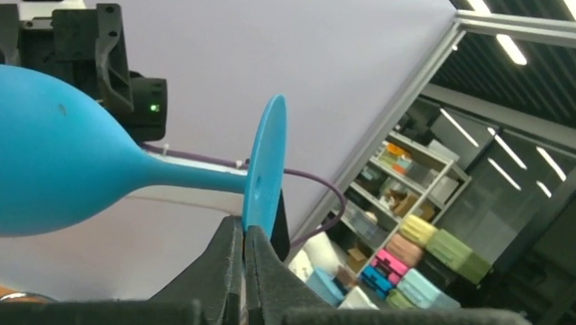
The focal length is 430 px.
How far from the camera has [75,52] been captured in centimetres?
36.5

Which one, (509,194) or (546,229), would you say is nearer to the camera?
(546,229)

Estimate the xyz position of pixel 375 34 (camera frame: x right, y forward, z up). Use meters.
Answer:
(0.175, 0.907, 0.261)

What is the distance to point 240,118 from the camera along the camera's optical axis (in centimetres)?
84.8

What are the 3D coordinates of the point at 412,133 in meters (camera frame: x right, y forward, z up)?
(1.483, 5.387, 0.351)

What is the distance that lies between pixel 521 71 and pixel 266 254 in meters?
4.351

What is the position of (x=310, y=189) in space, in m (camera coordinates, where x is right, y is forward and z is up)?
(0.048, 0.982, -0.062)

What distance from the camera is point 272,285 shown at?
86mm

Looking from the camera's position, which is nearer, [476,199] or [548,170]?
[548,170]

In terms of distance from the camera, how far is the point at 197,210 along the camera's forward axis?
2.931 feet

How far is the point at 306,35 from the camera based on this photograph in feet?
2.765

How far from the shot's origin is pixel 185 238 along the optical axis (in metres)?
0.909

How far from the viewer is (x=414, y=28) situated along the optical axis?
37.11 inches

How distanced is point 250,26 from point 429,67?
41.3cm

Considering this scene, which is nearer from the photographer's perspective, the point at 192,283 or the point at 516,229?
the point at 192,283

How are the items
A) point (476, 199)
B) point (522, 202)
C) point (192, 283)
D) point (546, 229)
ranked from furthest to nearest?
point (476, 199), point (522, 202), point (546, 229), point (192, 283)

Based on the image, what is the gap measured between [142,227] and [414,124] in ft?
16.281

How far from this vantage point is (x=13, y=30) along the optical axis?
332 millimetres

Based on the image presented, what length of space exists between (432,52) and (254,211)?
3.040 feet

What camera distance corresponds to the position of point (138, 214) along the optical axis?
0.838m

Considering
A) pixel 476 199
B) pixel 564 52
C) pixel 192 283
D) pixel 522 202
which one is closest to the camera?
pixel 192 283

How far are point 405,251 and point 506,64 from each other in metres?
1.952

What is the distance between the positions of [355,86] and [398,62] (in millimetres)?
111
